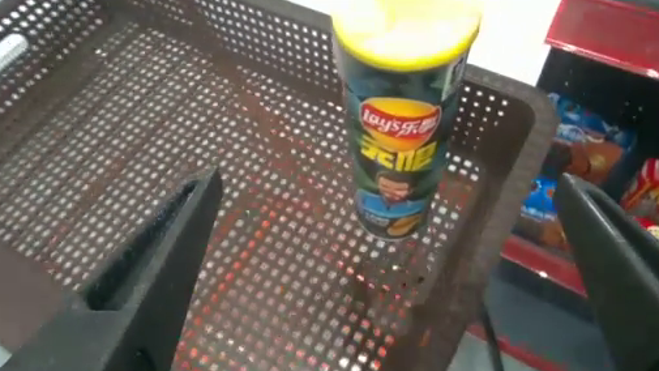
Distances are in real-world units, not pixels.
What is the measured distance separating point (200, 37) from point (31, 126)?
20.7 cm

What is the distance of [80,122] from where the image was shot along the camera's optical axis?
48.7 centimetres

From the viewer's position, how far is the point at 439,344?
26.2 cm

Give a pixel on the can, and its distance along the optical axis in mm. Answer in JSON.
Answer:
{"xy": [402, 114], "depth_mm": 224}

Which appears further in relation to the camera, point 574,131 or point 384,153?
point 574,131

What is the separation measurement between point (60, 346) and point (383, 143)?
0.201m

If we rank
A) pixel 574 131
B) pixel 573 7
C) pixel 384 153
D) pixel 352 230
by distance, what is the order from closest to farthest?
pixel 384 153, pixel 573 7, pixel 352 230, pixel 574 131

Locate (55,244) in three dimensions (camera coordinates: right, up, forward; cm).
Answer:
(-25.8, -5.6, 41.6)

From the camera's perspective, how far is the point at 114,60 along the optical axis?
1.703 feet

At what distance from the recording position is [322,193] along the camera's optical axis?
41.3 cm

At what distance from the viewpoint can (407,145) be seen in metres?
0.247

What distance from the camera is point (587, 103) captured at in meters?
0.618

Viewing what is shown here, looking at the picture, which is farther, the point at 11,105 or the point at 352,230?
the point at 11,105

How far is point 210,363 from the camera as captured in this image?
0.346 m

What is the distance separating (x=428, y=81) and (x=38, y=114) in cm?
46.9

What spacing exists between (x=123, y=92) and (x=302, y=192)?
0.801 ft

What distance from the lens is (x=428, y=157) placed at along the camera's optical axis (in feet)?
0.861

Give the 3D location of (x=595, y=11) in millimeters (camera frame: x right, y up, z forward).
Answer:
(198, 130, 315)
